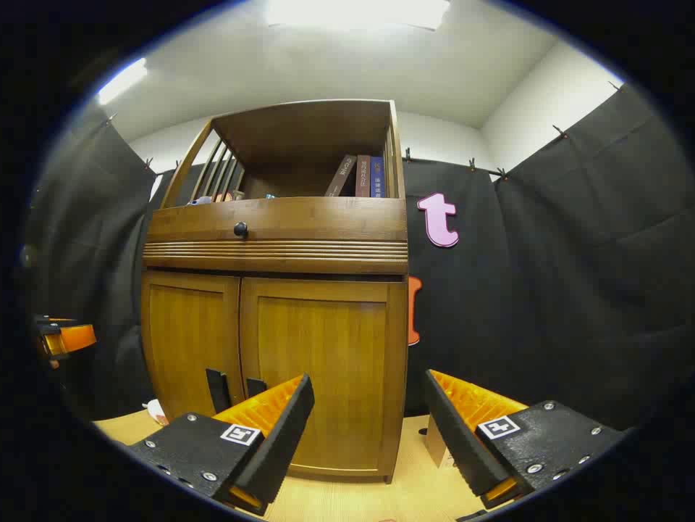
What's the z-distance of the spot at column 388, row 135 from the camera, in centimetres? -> 61.1
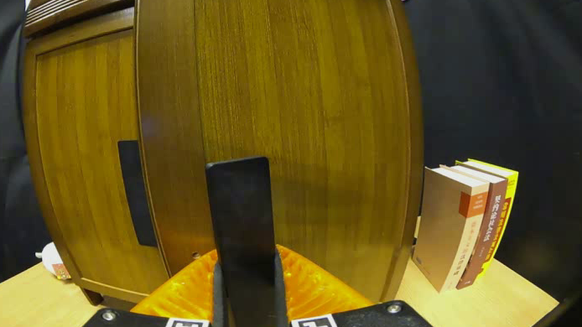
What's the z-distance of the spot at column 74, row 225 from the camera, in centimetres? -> 31.4
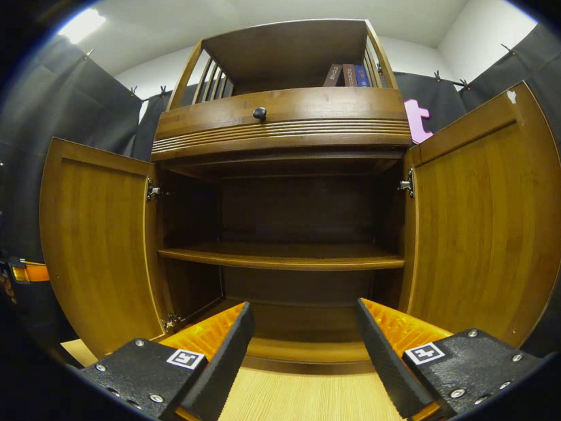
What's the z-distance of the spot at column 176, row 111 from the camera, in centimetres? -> 45.3
